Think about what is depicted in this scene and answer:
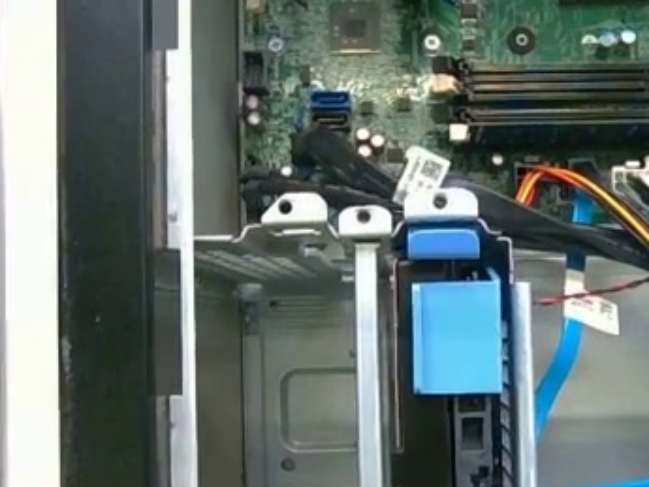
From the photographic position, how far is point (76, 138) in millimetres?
168

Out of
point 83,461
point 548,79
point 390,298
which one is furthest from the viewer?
point 548,79

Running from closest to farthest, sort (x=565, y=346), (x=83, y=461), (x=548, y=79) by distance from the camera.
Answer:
(x=83, y=461) < (x=565, y=346) < (x=548, y=79)

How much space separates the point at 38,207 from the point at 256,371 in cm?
17.8

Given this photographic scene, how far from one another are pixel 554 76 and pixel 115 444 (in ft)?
0.764

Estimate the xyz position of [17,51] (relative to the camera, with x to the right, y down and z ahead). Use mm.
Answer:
(-64, -40, 172)

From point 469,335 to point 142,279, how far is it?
0.239 ft

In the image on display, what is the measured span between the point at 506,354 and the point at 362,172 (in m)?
0.101

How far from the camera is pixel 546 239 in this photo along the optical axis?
25.2cm

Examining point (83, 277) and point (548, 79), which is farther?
point (548, 79)

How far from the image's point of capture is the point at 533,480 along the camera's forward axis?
0.173 metres

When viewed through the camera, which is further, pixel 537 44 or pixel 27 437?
pixel 537 44

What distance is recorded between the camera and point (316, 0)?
0.330 m

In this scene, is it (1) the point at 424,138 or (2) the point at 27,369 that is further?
(1) the point at 424,138

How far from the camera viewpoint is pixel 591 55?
31.4 centimetres

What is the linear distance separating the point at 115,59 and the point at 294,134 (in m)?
0.135

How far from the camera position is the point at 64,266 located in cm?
16.5

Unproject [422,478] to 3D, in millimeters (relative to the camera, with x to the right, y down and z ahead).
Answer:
(23, 56, 173)

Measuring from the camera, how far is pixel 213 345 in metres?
0.280

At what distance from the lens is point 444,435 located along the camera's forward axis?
0.568ft

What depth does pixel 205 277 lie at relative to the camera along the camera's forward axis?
27.2cm

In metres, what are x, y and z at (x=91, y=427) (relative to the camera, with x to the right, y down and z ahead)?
(-0.048, 0.039, 0.161)

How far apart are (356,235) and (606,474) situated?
20.7 cm
